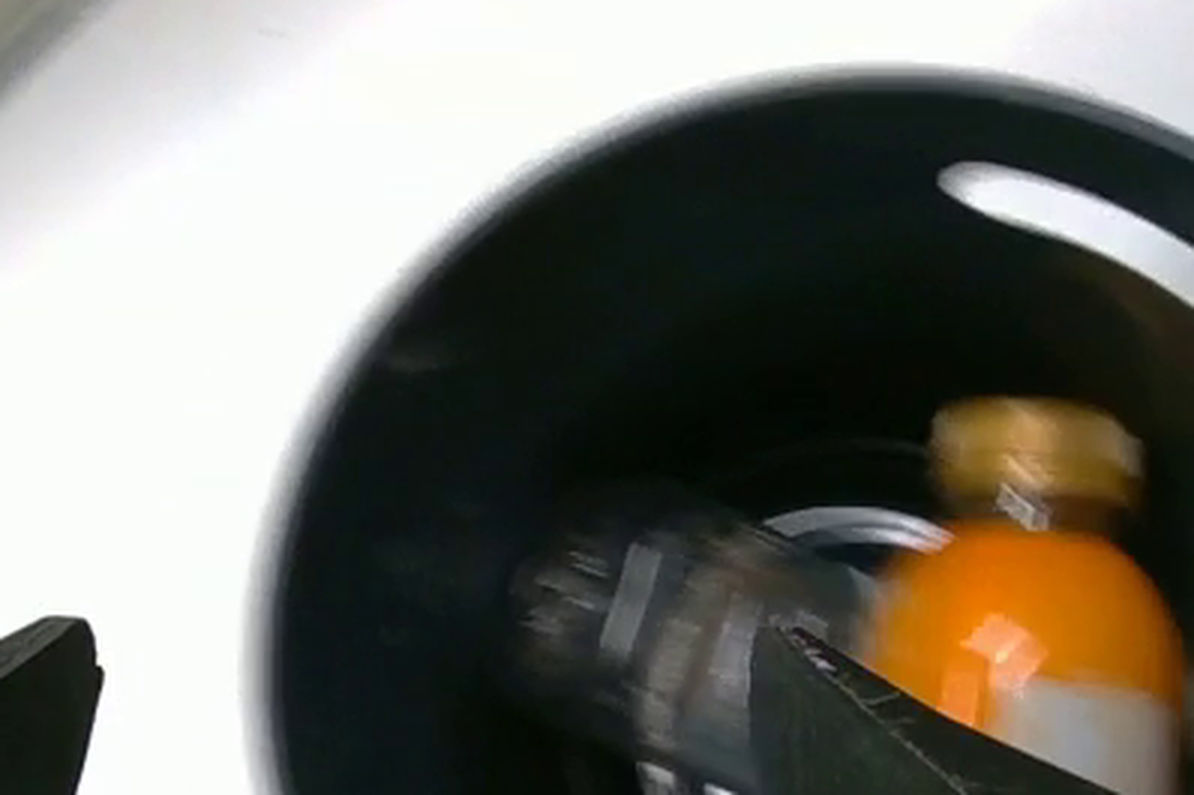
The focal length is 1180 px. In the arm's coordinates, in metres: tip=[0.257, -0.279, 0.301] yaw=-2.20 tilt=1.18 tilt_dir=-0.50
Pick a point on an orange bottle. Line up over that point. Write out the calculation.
Orange bottle: at (1024, 628)
Spot straight below the gripper: (621, 741)
Gap right in the image ≈ 0.087 m
Gap up in the image ≈ 0.019 m
Image right, in the arm's axes = (cos(yaw), sin(yaw)) = (cos(-2.20), sin(-2.20)) = (-0.589, -0.808)
Image up, in the arm's axes = (-sin(yaw), cos(yaw)) = (0.808, -0.589)
Move = gap right * image right + gap up * image up = 0.087 * (-0.589, -0.808) + 0.019 * (0.808, -0.589) = (-0.036, -0.081) m
Target = tip + move = (0.257, -0.279) + (-0.036, -0.081) = (0.221, -0.360) m
Distance to move = sqrt((-0.036)^2 + (-0.081)^2) = 0.089 m
Lined up before the move (within 0.02 m)? 0.089 >= 0.02, so no
